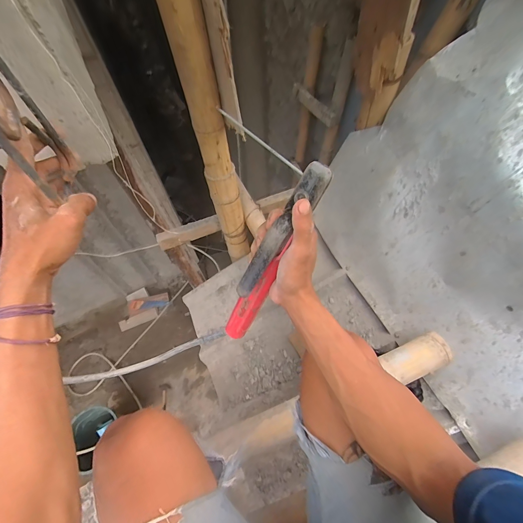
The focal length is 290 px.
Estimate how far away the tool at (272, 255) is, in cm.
34.7
